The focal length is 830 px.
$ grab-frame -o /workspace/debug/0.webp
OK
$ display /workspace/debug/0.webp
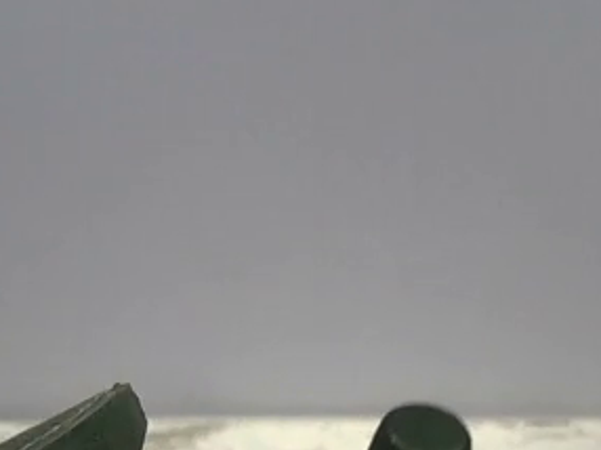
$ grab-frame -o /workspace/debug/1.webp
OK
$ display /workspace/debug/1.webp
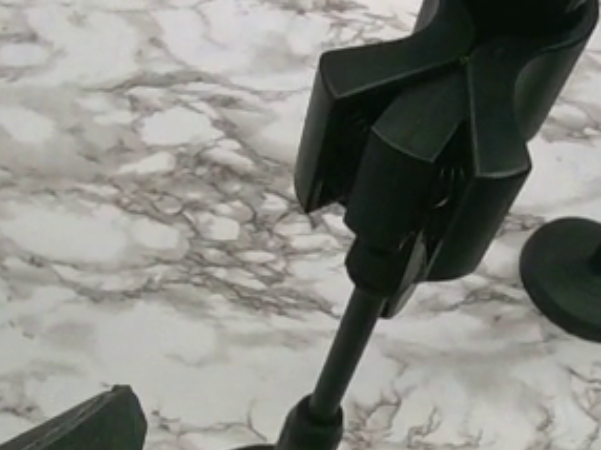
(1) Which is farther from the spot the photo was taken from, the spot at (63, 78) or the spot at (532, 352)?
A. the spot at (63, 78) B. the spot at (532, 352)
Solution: A.
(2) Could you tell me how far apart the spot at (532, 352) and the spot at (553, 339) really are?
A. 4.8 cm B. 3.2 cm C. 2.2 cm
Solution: C.
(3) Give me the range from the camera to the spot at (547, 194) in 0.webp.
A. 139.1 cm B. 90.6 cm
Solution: B.
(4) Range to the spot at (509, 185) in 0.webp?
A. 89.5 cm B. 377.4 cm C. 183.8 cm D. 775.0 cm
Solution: A.
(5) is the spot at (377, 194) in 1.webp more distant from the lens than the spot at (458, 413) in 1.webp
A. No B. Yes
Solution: A.
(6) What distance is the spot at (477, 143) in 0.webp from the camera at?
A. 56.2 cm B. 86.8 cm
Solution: B.
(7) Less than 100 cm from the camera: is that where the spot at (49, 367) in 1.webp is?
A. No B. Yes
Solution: B.
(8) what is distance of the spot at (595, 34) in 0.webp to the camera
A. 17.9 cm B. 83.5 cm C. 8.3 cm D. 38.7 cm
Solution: B.
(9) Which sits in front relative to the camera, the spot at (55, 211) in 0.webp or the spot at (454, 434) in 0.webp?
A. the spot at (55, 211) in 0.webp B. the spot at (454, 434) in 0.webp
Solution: B.
